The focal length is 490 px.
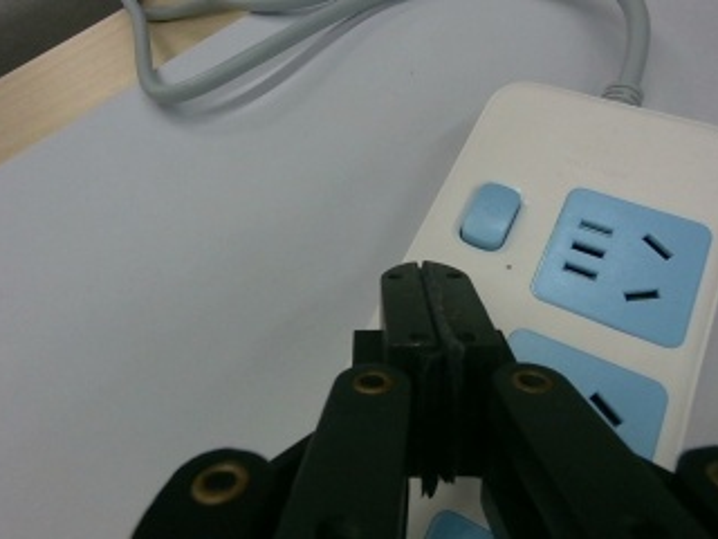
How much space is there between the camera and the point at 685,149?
125 millimetres

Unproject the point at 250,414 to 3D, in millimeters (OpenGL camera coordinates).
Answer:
(-32, -43, -145)

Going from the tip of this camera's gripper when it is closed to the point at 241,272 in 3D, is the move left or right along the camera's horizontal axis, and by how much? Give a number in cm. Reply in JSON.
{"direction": "left", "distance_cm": 5.5}

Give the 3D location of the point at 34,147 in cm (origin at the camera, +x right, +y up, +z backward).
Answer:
(-14.0, 5.3, -21.6)

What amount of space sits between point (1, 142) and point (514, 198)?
0.249 meters

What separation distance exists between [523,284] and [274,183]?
0.340 ft

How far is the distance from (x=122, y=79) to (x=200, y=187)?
0.106m

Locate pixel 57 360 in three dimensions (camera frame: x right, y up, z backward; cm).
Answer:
(-10.0, -3.0, -16.5)

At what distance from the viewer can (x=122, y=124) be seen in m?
0.212

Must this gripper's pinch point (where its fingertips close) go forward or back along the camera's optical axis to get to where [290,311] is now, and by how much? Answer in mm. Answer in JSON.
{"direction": "forward", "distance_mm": 45}

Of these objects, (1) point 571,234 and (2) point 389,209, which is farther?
(2) point 389,209

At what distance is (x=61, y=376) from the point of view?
0.532ft

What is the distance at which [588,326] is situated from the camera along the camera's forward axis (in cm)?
10.9

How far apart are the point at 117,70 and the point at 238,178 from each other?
0.122m

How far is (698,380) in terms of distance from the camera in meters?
0.126

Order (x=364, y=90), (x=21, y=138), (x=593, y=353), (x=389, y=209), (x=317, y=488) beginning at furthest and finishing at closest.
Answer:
1. (x=21, y=138)
2. (x=364, y=90)
3. (x=389, y=209)
4. (x=593, y=353)
5. (x=317, y=488)

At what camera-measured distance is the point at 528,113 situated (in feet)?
0.459

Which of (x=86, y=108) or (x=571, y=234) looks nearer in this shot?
(x=571, y=234)

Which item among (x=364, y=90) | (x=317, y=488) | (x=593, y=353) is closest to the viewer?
(x=317, y=488)

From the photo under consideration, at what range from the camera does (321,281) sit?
0.161 meters

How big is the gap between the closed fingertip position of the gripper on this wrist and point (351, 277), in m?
0.050

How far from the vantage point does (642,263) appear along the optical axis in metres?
0.113

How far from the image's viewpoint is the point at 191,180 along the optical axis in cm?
19.1

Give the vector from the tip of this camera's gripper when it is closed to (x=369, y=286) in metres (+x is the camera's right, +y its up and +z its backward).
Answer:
(-0.012, 0.002, -0.044)

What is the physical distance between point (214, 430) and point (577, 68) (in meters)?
0.182

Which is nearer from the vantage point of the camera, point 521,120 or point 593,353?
point 593,353

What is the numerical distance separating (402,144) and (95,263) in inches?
4.74
